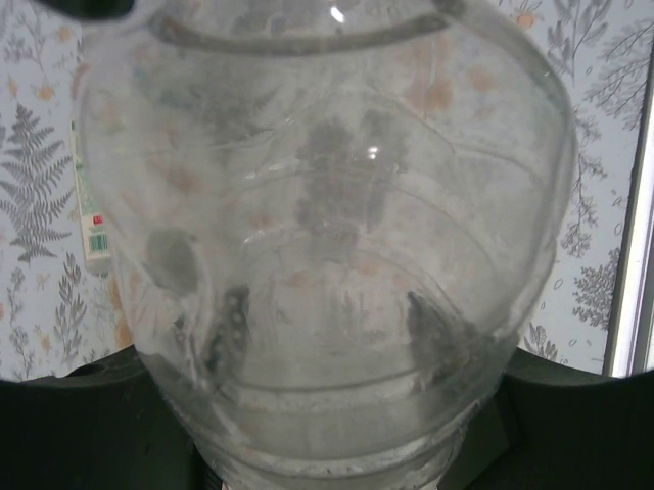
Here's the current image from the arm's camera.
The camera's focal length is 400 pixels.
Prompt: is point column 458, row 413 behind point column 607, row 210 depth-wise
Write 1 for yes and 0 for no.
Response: 0

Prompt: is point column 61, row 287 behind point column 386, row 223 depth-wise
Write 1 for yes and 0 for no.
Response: 1

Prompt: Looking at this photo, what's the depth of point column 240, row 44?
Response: 34.8 cm.

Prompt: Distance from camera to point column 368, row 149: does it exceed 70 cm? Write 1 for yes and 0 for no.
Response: 0

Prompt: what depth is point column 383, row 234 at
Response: 32.3 cm.

